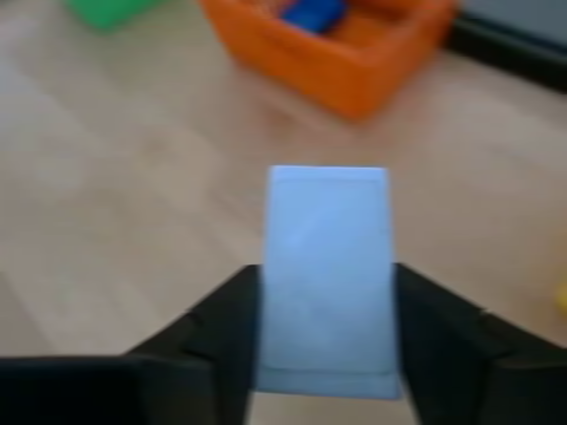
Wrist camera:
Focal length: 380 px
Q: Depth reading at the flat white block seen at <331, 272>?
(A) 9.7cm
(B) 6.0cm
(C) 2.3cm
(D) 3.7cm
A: A
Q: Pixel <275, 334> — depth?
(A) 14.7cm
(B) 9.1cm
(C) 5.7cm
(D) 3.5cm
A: B
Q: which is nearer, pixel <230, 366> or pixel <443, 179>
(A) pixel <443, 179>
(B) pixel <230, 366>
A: B
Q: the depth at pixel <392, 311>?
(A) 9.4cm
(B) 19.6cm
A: A
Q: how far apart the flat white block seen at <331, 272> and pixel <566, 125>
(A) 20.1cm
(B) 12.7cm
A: A
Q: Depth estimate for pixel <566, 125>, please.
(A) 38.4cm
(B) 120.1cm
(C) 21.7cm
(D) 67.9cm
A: C
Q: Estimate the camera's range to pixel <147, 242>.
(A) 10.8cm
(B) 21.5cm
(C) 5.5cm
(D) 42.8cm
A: B
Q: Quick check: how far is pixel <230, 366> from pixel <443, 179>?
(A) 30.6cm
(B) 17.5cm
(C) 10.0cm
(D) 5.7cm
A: B
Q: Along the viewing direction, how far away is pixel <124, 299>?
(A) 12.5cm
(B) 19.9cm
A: B
